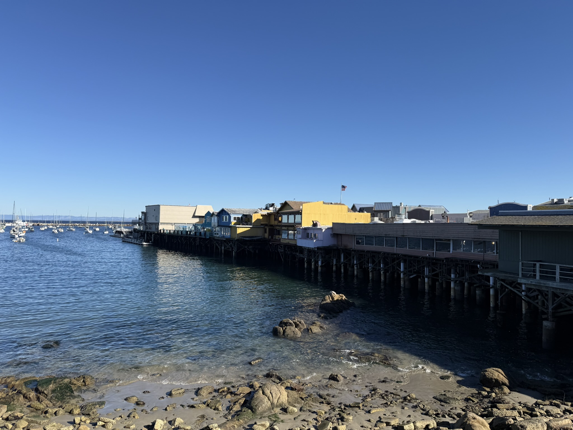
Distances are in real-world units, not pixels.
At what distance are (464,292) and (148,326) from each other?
29696mm

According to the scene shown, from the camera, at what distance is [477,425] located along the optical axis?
12.2m

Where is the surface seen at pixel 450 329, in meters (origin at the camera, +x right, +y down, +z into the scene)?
(12.37, 8.61, 26.25)

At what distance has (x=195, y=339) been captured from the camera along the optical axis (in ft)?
80.9

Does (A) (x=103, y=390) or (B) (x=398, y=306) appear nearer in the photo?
(A) (x=103, y=390)

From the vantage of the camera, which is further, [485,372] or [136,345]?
[136,345]

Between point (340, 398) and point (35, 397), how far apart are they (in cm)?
1426

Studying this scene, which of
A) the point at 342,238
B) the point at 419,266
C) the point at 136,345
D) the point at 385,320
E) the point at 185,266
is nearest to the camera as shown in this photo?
the point at 136,345

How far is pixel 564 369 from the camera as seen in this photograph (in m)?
18.8

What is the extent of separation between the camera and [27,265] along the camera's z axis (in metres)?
64.3

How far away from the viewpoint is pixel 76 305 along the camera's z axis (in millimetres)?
34219

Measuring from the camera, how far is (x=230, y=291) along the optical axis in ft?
138

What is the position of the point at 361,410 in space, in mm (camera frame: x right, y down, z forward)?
(3236, 8462, 15062)

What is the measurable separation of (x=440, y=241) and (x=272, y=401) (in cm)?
2871

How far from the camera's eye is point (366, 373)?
19078 mm

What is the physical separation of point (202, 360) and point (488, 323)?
21.8 meters

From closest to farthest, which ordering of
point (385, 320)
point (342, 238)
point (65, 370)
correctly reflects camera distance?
point (65, 370)
point (385, 320)
point (342, 238)

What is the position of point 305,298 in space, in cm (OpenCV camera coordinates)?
(205, 898, 3731)

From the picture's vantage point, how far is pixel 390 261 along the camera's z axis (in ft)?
145

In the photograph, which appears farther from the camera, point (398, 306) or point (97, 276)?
point (97, 276)

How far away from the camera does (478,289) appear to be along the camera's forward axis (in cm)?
3266

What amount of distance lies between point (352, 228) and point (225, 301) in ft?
70.3

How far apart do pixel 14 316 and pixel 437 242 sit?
41227 mm
